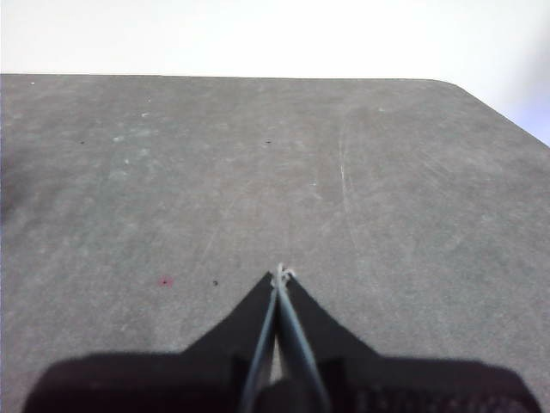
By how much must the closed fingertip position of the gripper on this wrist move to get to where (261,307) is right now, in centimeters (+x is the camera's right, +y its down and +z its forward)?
(-0.5, 0.1, -3.3)

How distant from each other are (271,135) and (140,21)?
33.2cm

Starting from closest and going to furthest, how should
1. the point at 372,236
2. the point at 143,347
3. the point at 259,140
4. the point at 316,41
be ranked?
the point at 143,347
the point at 372,236
the point at 259,140
the point at 316,41

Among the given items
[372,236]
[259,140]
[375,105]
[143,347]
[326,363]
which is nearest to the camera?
[326,363]

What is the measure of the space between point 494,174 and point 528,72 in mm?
425

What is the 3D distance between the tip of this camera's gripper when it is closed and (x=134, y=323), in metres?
0.168

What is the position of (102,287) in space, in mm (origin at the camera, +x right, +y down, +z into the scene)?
(-130, 60, 284)

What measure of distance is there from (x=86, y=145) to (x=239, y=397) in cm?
47.4

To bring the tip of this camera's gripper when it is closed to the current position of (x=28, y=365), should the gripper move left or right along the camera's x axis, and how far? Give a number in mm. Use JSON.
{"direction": "left", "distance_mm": 150}

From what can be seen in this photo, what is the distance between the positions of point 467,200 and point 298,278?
0.717ft

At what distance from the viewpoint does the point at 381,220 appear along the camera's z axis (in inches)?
14.56

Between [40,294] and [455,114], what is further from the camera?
[455,114]

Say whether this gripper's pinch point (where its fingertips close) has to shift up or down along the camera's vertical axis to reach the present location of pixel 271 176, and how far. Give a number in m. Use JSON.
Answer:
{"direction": "up", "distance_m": 0.058}

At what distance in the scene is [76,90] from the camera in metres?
0.628

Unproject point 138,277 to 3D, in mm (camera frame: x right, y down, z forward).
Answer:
(-108, 55, 294)

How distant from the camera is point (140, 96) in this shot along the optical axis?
0.619 m

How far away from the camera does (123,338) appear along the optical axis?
249mm

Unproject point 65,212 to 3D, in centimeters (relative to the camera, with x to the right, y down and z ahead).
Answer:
(-19.7, 0.7, 35.5)

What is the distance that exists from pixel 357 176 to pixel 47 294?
1.032ft

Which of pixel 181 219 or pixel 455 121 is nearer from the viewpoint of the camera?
pixel 181 219

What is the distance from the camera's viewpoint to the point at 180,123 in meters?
0.538

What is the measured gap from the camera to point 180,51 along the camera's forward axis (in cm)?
68.1

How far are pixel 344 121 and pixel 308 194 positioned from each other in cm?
21.3

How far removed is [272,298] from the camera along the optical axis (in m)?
0.108

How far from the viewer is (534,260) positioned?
332 mm

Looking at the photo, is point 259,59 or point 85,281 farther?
point 259,59

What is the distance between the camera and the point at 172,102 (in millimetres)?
603
